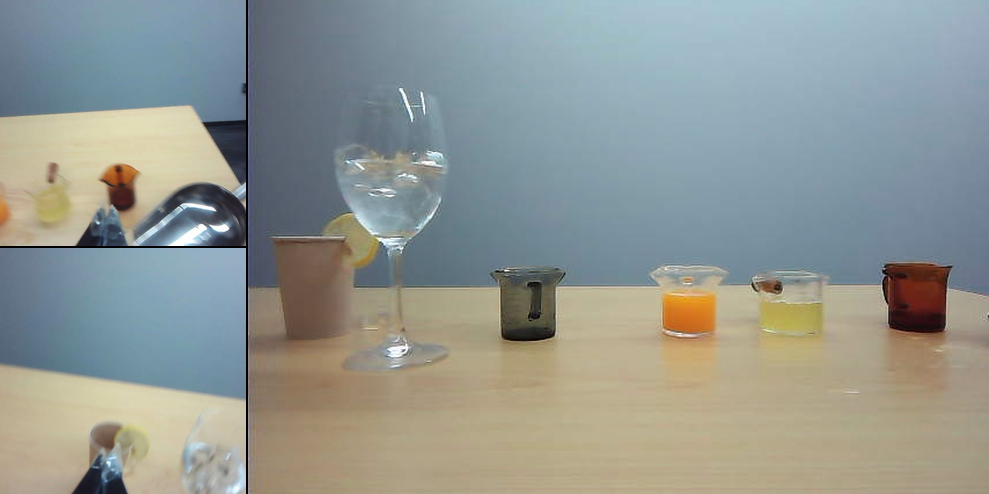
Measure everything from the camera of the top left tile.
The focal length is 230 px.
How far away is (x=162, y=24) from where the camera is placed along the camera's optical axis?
1.62m

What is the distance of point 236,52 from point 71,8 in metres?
1.23

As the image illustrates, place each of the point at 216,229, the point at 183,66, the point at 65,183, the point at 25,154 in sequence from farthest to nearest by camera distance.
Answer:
the point at 183,66 → the point at 25,154 → the point at 65,183 → the point at 216,229

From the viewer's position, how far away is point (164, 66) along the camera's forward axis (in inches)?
69.55

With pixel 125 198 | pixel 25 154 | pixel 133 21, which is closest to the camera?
pixel 125 198

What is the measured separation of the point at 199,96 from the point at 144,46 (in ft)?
2.08

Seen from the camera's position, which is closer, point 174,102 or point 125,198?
point 125,198

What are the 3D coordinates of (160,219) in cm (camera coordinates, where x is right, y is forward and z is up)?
(5.8, 36.5, -15.0)

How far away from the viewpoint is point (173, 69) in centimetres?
178.5

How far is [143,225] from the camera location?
14.13 inches

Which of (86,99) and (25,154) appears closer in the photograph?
(25,154)

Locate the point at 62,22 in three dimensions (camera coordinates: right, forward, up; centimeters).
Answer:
(-40.2, 157.6, 67.4)

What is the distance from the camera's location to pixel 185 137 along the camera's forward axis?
605mm

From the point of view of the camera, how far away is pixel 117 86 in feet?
5.99

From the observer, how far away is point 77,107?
1907 millimetres

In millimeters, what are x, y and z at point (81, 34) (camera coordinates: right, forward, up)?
(-284, 1621, 611)

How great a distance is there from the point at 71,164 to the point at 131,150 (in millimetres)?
145

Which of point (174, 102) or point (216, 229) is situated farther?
point (174, 102)

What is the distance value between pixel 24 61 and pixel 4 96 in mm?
368

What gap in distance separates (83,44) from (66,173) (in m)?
1.33

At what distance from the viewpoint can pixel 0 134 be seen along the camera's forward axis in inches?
27.12

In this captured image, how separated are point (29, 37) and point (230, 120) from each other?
173.2 centimetres

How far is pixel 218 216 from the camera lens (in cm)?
35.1
